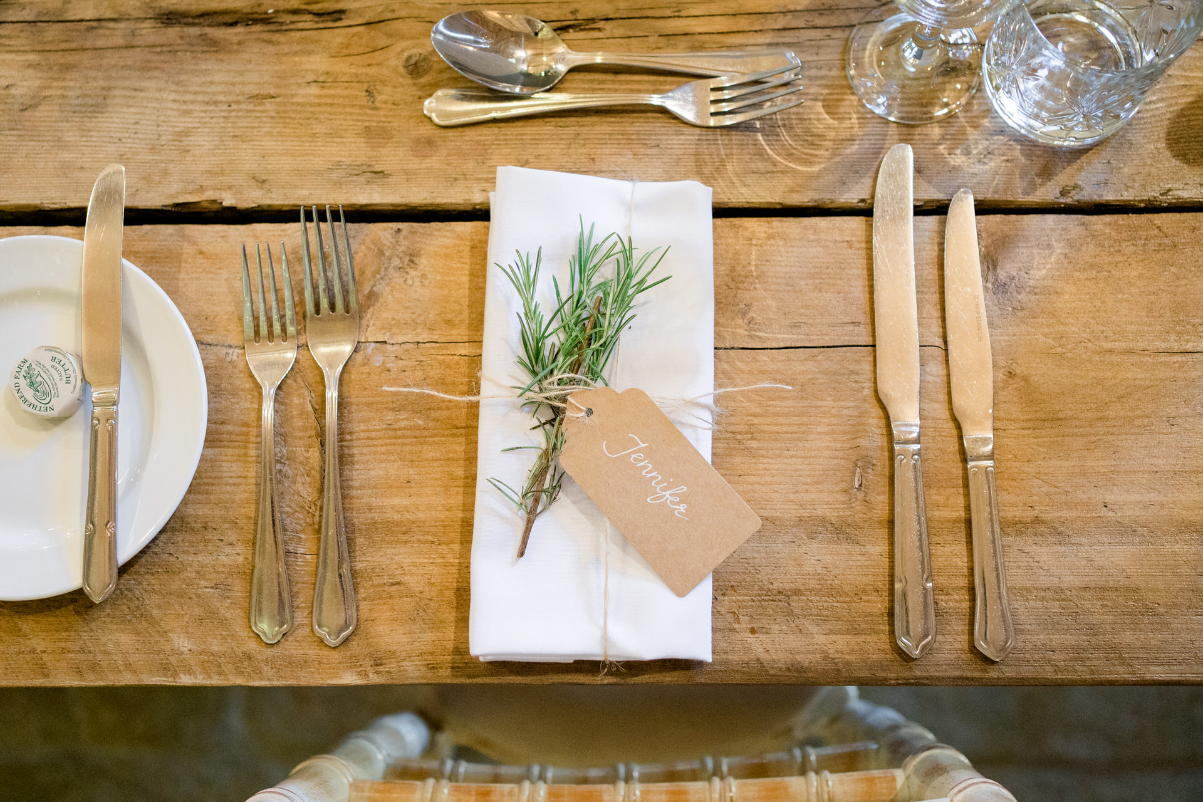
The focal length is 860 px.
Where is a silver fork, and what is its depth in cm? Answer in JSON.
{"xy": [330, 357], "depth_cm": 41.3}
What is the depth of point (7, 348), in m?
0.40
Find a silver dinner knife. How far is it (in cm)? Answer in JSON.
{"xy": [902, 393], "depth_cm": 40.3}
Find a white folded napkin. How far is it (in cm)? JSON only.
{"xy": [648, 362], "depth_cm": 40.2}
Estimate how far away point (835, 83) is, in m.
0.45
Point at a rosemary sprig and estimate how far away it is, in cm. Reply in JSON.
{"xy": [571, 346], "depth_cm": 38.5}
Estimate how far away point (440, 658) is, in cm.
39.1
